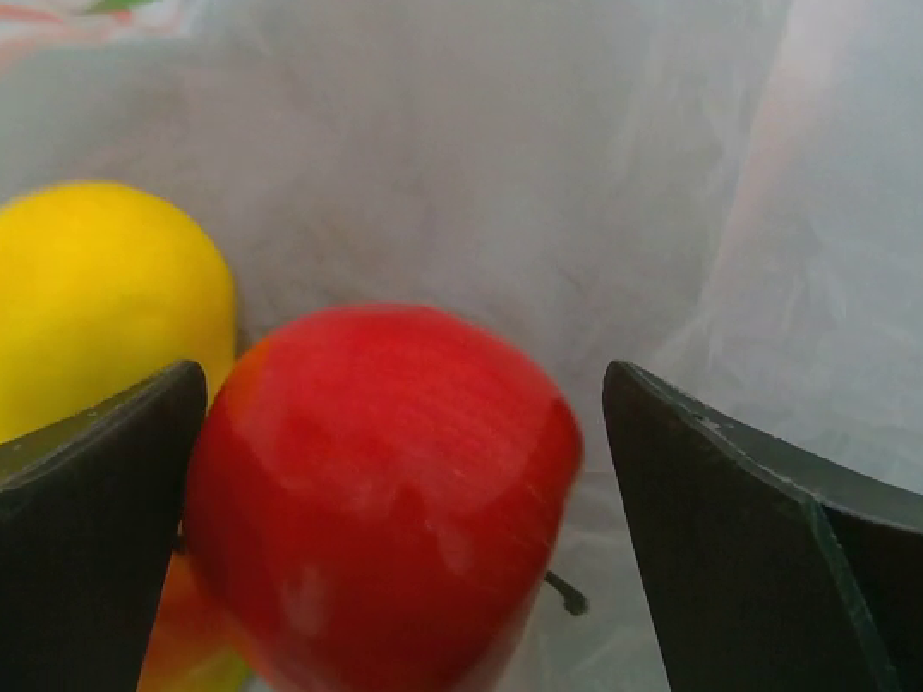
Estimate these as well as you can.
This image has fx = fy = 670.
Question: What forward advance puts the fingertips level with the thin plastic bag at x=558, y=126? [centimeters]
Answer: 8.9 cm

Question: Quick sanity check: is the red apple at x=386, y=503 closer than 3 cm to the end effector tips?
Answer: No

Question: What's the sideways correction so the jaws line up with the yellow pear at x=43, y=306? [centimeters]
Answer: Left by 7.4 cm

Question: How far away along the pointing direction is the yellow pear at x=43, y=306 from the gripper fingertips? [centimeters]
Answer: 0.5 cm

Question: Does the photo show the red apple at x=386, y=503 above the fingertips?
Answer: No

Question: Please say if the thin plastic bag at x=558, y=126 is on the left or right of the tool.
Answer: Right

